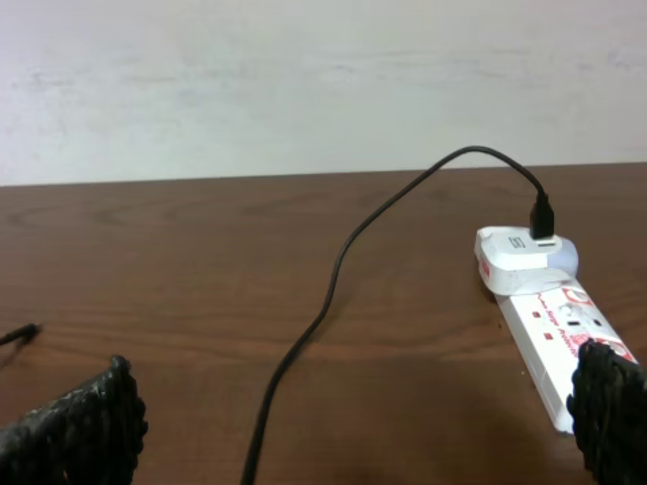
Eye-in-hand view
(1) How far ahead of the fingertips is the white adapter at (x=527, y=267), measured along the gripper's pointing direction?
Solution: 21.2 centimeters
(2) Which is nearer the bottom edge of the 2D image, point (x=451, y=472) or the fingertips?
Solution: point (x=451, y=472)
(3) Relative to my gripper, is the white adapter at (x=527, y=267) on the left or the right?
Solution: right
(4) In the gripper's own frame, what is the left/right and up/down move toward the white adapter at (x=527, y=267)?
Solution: 13.3 centimeters right, then 8.0 centimeters down
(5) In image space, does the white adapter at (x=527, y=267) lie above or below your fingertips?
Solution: above
